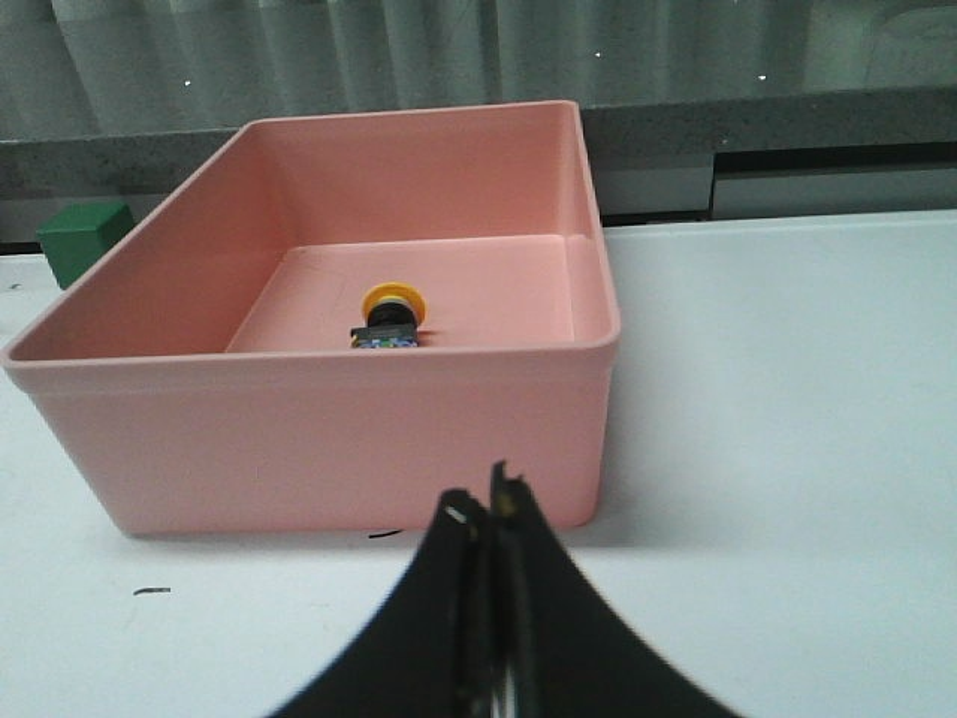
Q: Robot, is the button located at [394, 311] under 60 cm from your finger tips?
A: Yes.
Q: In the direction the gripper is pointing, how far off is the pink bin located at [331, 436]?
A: That'd be 16.4 cm.
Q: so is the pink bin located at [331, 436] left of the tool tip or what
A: Yes.
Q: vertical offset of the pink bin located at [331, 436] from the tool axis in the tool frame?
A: You'd move 6.7 cm down.
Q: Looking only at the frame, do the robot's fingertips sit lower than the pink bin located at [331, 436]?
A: Yes.
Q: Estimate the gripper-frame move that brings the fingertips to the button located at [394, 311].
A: The gripper should go 5.1 cm left, 6.2 cm down and 30.5 cm forward.
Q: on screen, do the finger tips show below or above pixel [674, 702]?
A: In the picture, the finger tips are above pixel [674, 702].
